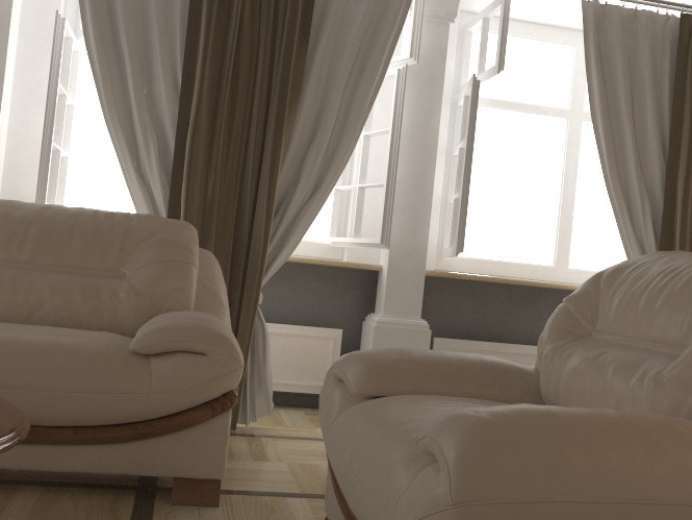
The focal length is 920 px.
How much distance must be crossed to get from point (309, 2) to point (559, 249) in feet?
7.04

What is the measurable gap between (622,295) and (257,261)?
2.17 m

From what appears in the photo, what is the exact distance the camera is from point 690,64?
4495mm

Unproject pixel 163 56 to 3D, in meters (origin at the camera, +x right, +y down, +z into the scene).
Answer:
(-0.81, -0.90, 4.13)

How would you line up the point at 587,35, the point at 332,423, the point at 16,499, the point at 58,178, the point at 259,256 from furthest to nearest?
the point at 58,178 > the point at 587,35 > the point at 259,256 > the point at 16,499 > the point at 332,423

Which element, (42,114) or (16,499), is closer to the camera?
(16,499)

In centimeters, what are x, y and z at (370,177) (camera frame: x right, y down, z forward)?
(14, -45, 505)

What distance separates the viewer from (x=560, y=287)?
499 centimetres

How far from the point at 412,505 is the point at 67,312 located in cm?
205

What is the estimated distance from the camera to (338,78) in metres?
4.26

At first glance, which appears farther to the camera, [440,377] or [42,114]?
[42,114]

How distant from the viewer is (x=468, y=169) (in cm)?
458

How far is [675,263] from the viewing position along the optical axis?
2.18 m

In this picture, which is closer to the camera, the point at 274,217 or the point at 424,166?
the point at 274,217

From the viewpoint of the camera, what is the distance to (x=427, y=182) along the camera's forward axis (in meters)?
4.73

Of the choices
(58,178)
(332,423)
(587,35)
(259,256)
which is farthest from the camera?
(58,178)

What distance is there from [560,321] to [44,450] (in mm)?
1555

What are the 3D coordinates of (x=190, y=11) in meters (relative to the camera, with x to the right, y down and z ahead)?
(-0.69, -1.10, 4.11)

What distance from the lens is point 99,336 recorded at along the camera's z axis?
293cm

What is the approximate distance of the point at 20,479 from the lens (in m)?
2.97

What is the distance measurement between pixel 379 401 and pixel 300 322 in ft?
9.22

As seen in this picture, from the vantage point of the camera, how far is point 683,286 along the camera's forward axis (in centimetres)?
201

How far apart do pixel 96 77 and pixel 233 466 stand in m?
1.85
